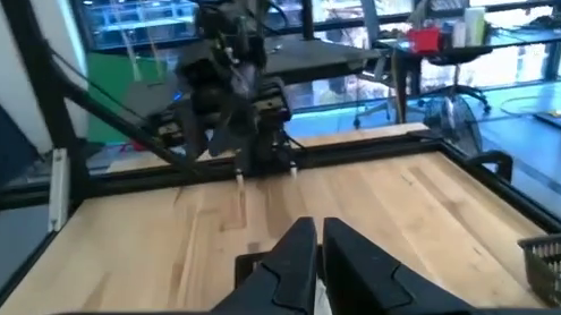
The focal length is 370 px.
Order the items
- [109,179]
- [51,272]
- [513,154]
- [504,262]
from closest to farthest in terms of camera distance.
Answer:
[504,262] < [51,272] < [109,179] < [513,154]

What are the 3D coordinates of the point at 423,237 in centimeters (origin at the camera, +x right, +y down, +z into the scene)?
(19.9, 11.2, 50.2)

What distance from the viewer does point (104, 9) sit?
11.001 feet

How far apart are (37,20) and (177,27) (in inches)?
120.80

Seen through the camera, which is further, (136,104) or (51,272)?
(136,104)

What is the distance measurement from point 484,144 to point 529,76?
1429 millimetres

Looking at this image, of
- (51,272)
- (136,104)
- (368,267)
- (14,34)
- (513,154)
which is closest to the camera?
(368,267)

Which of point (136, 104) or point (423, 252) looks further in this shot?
point (136, 104)

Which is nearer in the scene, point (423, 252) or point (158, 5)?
point (423, 252)

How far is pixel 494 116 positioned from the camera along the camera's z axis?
10.975ft

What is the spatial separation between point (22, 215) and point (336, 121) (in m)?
2.897

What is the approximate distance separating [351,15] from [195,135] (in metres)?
3.417

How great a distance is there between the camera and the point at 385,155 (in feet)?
2.480

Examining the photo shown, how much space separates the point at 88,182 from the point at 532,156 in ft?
9.185

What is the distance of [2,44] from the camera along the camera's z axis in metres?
2.825

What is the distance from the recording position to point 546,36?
2.319 meters

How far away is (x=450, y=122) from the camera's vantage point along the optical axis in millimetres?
2890

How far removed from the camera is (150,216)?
2.074 ft

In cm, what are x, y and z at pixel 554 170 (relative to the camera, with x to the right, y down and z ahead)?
(177.9, 8.5, 231.7)

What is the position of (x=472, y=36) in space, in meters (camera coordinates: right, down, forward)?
(1.179, -0.741, 2.239)

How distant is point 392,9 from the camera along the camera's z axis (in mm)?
3500

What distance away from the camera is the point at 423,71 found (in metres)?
3.111

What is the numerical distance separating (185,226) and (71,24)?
3.390 m
